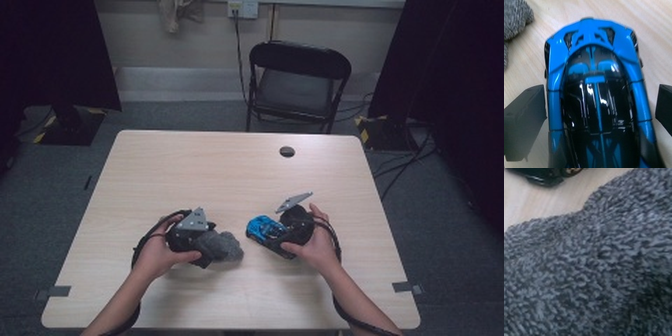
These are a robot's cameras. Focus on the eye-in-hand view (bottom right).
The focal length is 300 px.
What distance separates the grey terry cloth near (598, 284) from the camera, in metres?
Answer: 0.091 m
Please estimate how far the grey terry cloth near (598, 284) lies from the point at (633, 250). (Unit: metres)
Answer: 0.015 m
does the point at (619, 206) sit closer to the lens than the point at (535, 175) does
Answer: yes
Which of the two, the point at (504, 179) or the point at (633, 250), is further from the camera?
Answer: the point at (504, 179)
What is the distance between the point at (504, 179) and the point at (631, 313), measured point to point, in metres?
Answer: 0.116 m
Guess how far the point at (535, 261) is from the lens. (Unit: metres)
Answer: 0.099 m
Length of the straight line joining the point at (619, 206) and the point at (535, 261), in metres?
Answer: 0.035 m
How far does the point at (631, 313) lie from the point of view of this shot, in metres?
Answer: 0.096 m
